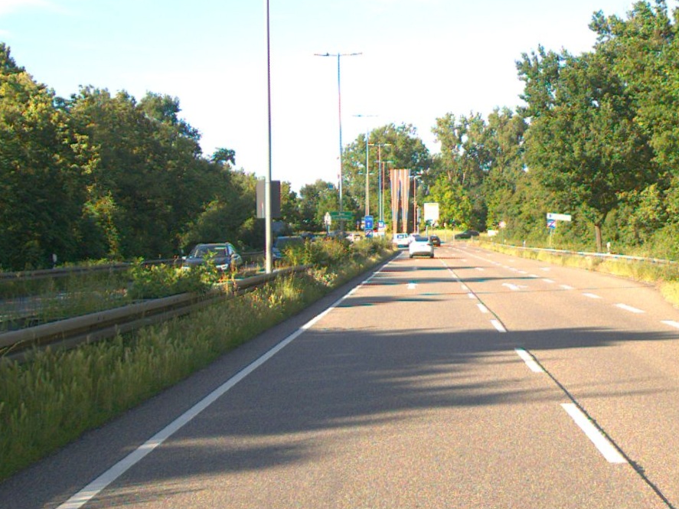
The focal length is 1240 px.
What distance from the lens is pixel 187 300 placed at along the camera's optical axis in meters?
18.7

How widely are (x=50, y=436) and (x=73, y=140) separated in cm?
5235

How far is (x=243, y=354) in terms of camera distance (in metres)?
16.5

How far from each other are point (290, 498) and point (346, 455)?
1.29 metres

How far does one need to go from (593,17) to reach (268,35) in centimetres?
4315

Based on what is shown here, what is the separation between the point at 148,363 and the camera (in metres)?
12.5

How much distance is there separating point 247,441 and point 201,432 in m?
0.60

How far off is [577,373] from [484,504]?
7.05 meters

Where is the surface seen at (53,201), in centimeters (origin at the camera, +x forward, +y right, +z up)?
(5989, -1341, 240)

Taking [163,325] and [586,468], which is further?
[163,325]

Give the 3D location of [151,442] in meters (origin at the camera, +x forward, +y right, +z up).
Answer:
(9.37, -1.38, -1.33)

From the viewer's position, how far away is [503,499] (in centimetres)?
724

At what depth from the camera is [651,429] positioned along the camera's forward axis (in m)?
9.75

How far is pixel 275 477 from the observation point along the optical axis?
805cm

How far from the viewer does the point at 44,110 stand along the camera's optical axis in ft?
195

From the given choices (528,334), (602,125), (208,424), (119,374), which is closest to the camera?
(208,424)

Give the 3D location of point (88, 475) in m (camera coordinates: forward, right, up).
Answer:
(8.17, -1.60, -1.36)

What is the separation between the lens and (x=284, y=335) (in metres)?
19.4

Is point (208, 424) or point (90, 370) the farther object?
point (90, 370)

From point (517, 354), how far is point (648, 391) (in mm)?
4152

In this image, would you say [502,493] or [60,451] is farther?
[60,451]

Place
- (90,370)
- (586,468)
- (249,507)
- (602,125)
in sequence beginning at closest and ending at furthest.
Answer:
(249,507)
(586,468)
(90,370)
(602,125)

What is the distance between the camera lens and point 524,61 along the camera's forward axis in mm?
67706
